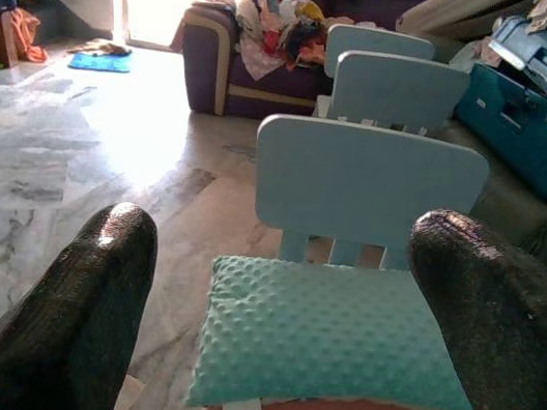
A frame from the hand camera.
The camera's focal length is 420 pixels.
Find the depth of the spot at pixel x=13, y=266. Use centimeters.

117.2cm

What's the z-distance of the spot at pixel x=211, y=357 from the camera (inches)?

21.9in

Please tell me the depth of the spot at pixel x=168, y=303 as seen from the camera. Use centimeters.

116.4cm

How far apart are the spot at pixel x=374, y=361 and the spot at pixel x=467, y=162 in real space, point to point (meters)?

0.363m

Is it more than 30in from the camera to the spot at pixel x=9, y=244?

Yes

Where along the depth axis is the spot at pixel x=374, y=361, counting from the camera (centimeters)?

55.8cm

